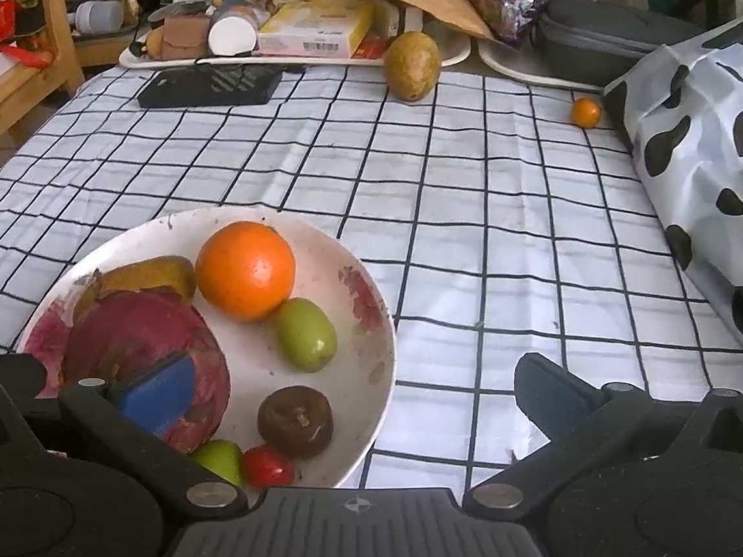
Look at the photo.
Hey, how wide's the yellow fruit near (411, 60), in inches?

2.0

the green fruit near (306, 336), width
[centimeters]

2.7

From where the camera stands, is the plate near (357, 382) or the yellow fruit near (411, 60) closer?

plate

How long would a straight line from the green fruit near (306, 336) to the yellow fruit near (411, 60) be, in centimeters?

27.7

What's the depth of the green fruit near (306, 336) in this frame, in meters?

0.225

